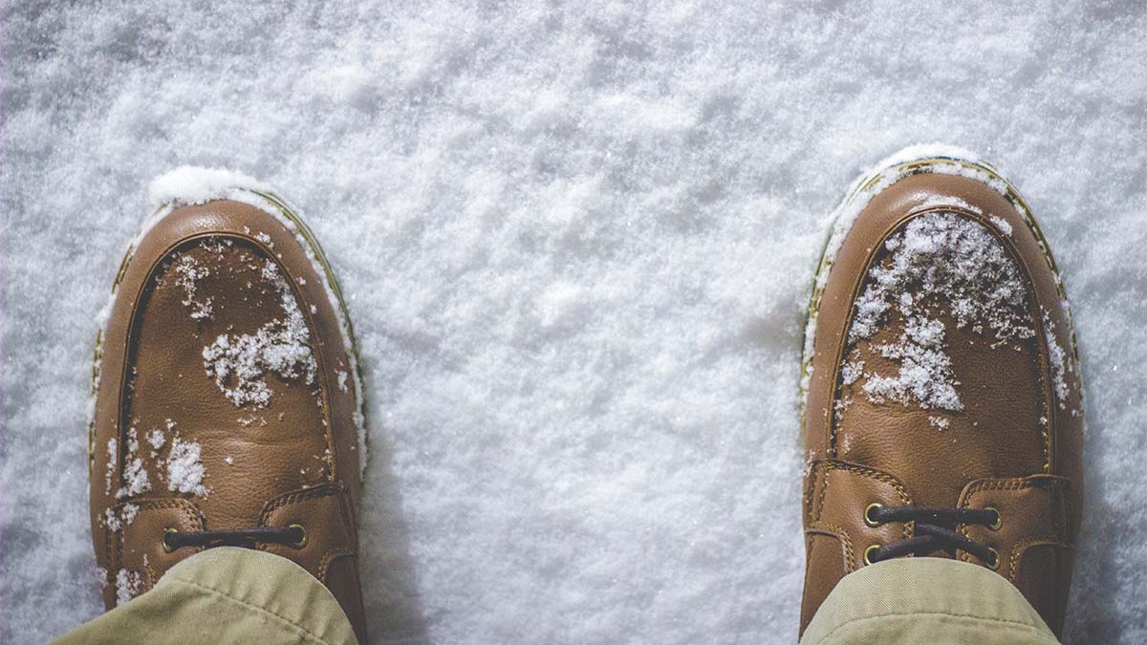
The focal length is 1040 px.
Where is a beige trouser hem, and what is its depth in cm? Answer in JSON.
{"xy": [924, 606], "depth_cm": 34.9}
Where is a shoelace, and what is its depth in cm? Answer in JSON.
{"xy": [236, 537], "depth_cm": 39.3}
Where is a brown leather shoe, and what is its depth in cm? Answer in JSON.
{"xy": [941, 386], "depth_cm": 40.2}
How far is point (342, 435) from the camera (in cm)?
41.9
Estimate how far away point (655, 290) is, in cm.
43.0
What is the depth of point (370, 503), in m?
0.438
